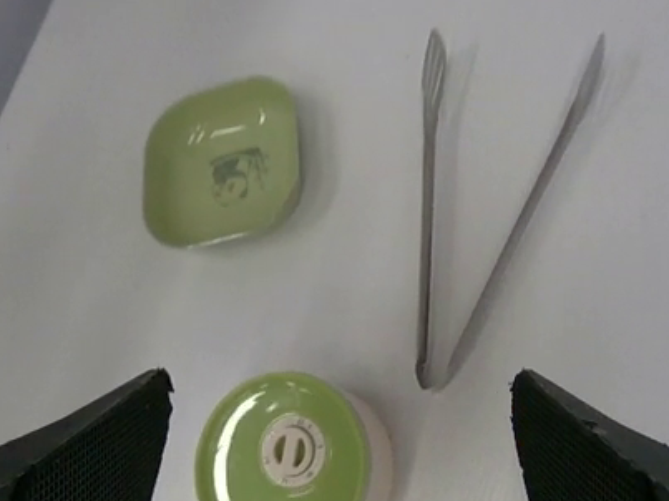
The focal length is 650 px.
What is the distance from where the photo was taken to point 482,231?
470 mm

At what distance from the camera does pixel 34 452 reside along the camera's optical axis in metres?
0.10

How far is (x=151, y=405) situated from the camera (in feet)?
0.46

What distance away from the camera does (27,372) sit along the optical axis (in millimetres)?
585

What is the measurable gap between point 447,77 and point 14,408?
47.2cm

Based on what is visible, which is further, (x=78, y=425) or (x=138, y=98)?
(x=138, y=98)

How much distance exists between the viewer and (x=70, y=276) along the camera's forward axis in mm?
605

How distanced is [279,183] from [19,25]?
18.48 inches

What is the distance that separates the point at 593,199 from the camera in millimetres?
447

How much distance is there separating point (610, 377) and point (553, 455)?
325 millimetres

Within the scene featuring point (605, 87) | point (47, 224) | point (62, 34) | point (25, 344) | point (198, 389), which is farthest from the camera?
point (62, 34)

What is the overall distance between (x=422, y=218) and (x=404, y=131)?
3.07 inches

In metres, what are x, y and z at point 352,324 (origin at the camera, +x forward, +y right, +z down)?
(0.482, 0.014, 0.055)

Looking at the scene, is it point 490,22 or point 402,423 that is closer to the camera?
point 402,423

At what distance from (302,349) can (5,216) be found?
0.37m

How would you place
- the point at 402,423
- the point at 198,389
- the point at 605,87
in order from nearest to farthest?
the point at 402,423 → the point at 605,87 → the point at 198,389

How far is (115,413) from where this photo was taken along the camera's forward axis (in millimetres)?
119

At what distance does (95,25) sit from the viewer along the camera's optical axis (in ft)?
2.34

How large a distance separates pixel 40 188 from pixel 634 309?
556 mm

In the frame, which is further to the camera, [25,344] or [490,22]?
[25,344]

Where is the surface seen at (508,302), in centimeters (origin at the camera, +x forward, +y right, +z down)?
(44.4, 12.0, 3.6)

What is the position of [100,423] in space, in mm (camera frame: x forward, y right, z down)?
(112, -41, 30)

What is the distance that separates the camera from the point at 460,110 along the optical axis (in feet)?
1.68
